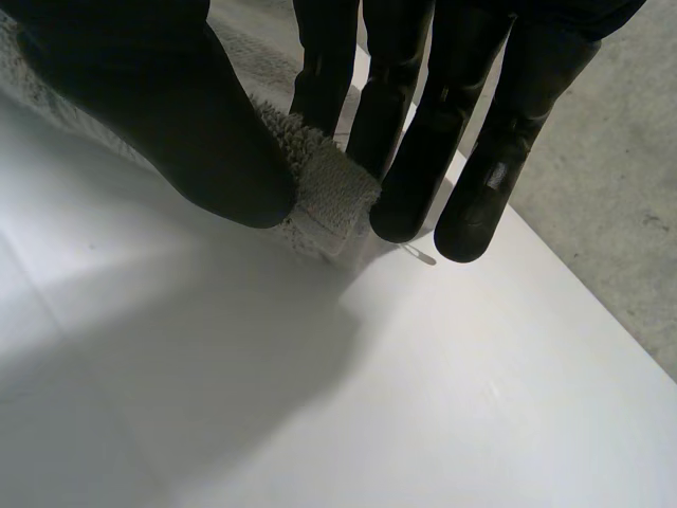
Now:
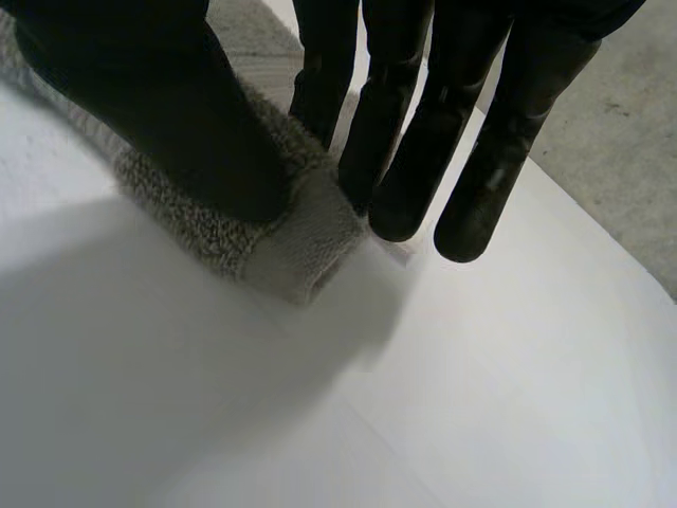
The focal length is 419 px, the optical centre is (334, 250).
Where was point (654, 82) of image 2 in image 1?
out of view
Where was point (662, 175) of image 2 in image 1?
out of view
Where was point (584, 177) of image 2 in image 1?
[618, 285]
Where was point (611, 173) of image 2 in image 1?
[648, 285]
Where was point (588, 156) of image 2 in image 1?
[623, 265]
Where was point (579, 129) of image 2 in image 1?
[614, 237]
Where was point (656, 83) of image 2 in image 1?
out of view
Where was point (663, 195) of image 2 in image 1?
out of view
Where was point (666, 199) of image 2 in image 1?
out of view
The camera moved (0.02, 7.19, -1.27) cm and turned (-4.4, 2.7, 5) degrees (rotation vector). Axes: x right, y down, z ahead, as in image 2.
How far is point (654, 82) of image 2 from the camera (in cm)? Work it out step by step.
Same point in image 1: out of view, so can't triangulate
Depth ≈ 48.3 cm
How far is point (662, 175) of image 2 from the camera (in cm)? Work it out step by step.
Same point in image 1: out of view, so can't triangulate
Depth ≈ 51.1 cm
